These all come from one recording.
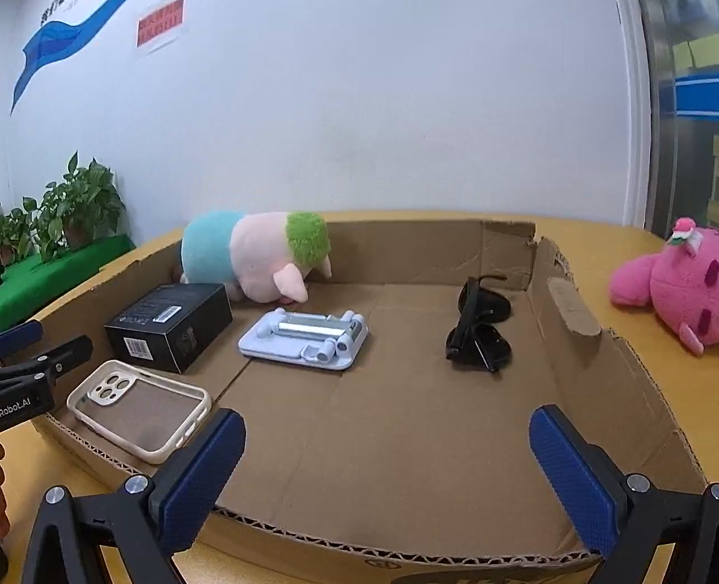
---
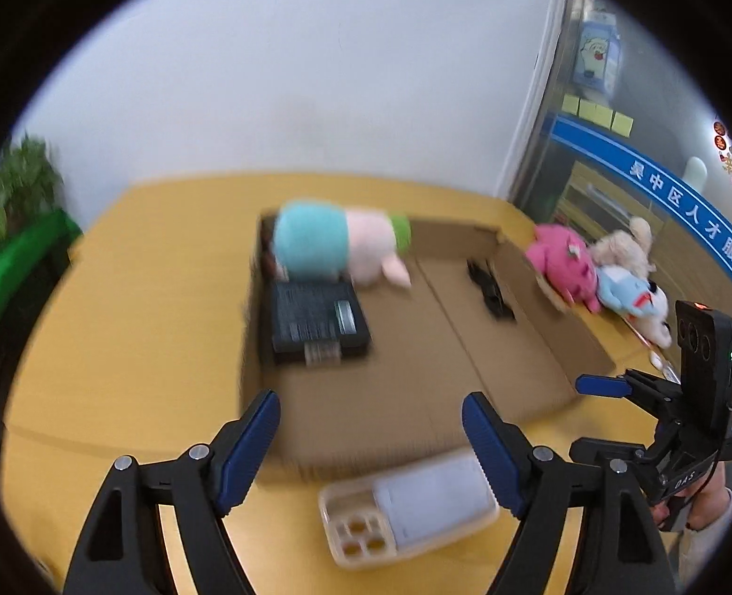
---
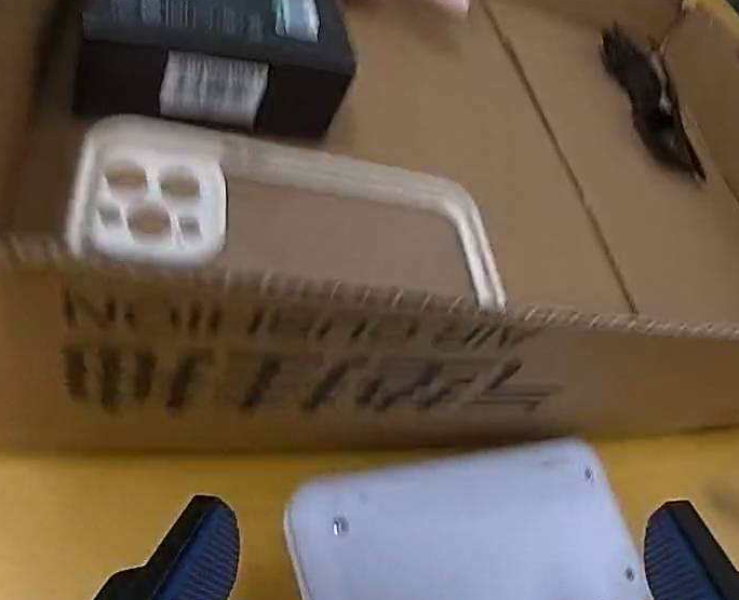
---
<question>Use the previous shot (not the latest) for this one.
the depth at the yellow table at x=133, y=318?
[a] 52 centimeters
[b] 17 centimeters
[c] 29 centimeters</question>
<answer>c</answer>
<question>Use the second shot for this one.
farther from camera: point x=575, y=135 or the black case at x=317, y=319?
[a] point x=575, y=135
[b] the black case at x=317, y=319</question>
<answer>a</answer>
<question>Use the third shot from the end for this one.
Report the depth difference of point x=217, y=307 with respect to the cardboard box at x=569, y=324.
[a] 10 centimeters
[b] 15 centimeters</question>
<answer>b</answer>
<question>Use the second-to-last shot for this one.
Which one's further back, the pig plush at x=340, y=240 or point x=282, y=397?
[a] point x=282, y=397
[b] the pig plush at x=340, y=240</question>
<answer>b</answer>
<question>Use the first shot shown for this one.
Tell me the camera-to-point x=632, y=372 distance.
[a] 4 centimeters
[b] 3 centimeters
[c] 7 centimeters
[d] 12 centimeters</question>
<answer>d</answer>
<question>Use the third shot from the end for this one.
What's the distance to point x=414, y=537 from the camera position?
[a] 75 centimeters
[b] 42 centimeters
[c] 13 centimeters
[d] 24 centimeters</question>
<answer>c</answer>
